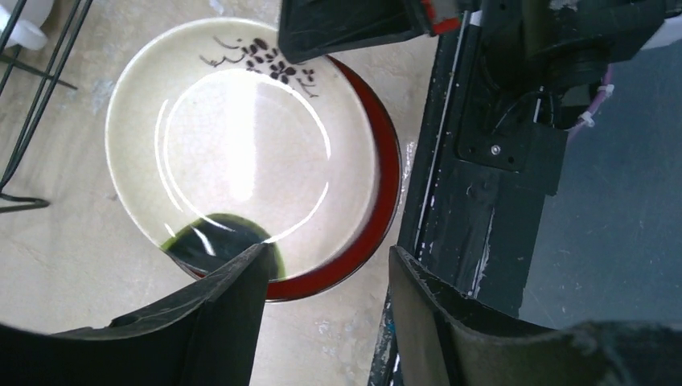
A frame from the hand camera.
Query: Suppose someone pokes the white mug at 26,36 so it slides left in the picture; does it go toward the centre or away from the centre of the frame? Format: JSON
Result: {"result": "away from the centre"}
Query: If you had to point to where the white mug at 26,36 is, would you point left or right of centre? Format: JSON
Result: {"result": "left"}
